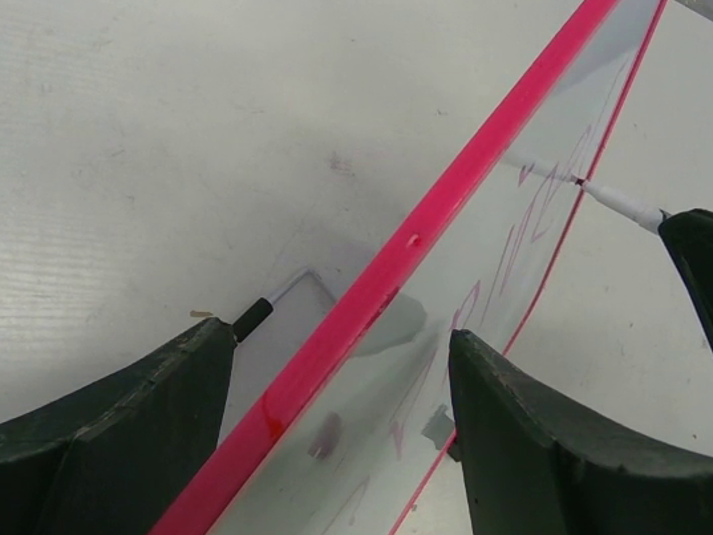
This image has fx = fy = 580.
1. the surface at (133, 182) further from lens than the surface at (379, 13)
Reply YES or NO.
NO
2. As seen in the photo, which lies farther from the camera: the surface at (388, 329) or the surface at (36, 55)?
The surface at (36, 55)
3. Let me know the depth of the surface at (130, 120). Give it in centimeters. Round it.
~30 cm
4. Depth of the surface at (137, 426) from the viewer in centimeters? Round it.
~9 cm
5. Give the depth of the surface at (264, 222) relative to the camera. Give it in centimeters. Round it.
~33 cm
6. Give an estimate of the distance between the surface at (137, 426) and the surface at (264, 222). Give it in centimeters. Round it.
~25 cm
